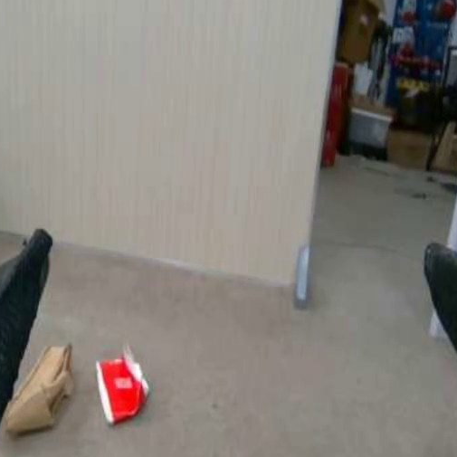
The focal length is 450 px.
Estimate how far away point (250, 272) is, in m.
1.49
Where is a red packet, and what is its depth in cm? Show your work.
Pixel: (121, 381)
Edge pixels: (99, 392), (143, 376)
Apparent size = √((143 - 99)² + (392 - 376)²) = 47 px
Physical size ≈ 9.1 cm
Distance = focal length × physical size / apparent size = 450 × 9.1 / 47 = 87.1 cm
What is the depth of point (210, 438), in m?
0.84
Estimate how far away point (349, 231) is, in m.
2.13
